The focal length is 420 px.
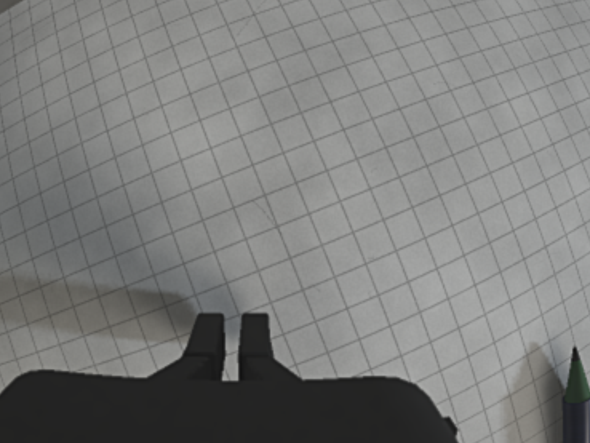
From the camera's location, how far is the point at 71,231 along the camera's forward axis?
159mm

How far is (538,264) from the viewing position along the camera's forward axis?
0.528ft

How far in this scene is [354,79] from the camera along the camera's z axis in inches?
6.62

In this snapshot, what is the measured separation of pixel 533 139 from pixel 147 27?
18.0 cm

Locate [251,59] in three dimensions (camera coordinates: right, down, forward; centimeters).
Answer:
(-1.7, -6.8, 16.9)

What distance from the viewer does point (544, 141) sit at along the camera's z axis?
0.548 feet

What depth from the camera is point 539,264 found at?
16.1 cm

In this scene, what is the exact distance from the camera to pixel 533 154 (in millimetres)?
166

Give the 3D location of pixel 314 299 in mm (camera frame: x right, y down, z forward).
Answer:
(7, 29, 158)

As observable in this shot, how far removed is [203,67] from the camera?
168 mm

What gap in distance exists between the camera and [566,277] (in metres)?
0.160
